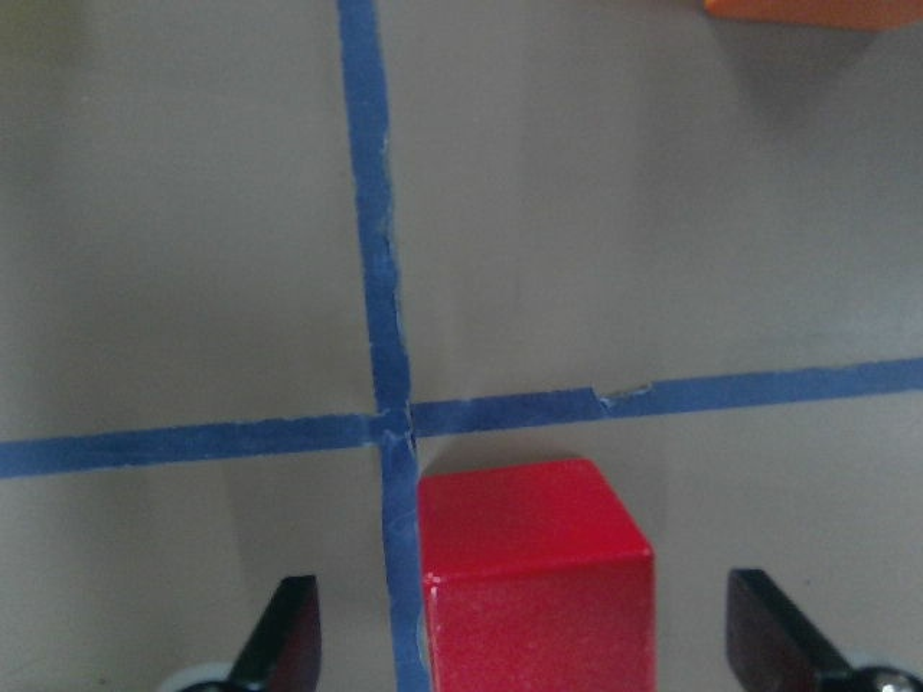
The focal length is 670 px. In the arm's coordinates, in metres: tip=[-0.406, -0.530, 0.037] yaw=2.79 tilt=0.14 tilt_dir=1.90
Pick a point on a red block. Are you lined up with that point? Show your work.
Red block: at (540, 562)
Going straight down, the gripper lands at: (517, 587)
Offset right in the picture ≈ 0.002 m
Offset up in the picture ≈ 0.015 m
Picture right, in the arm's axes = (cos(yaw), sin(yaw)) = (cos(2.79), sin(2.79)) = (-0.939, 0.344)
Picture up, in the arm's axes = (-sin(yaw), cos(yaw)) = (-0.344, -0.939)
Move = offset right × picture right + offset up × picture up = 0.002 × (-0.939, 0.344) + 0.015 × (-0.344, -0.939) = (-0.007, -0.013) m
Target = tip + move = (-0.406, -0.530) + (-0.007, -0.013) = (-0.413, -0.543) m
Distance to move = √((-0.007)² + (-0.013)²) = 0.015 m
Lined up (within 0.02 m)? 0.015 < 0.02, so yes
